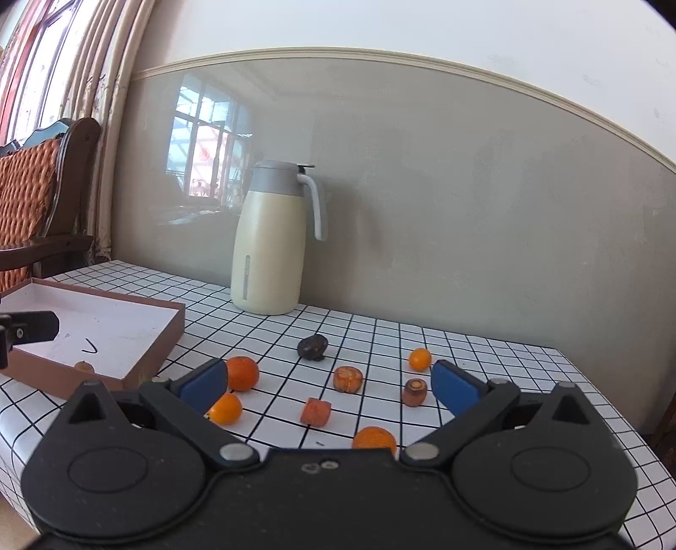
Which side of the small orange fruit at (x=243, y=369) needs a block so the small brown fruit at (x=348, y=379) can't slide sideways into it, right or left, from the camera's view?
right
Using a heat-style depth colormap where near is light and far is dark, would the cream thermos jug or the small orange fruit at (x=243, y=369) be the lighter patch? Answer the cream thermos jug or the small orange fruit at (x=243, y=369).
the small orange fruit
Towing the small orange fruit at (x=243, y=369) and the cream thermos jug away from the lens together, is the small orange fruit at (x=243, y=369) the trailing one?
yes
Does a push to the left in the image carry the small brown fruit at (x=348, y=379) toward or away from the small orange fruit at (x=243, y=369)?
toward
